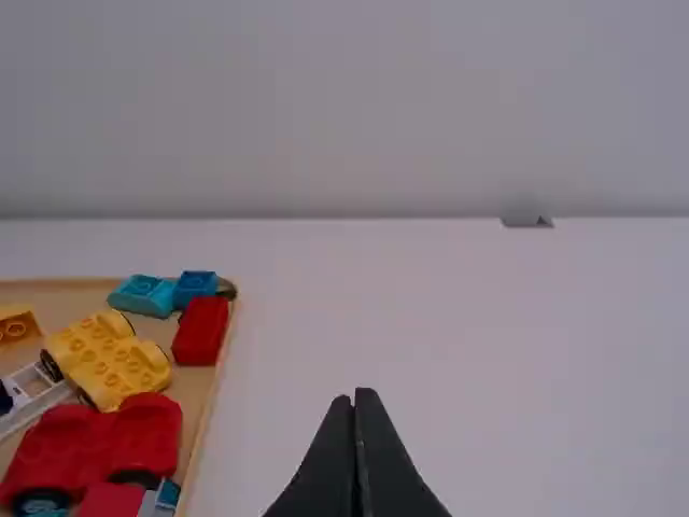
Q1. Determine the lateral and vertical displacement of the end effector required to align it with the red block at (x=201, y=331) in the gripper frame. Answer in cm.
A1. 12.8 cm left, then 13.3 cm down

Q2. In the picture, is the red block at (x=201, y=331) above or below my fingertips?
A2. above

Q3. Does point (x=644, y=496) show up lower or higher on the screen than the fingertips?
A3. lower

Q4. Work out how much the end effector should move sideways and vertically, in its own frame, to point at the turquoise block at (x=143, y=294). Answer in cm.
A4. 19.5 cm left, then 12.5 cm down

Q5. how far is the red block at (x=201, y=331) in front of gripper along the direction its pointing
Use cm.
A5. 22.0 cm

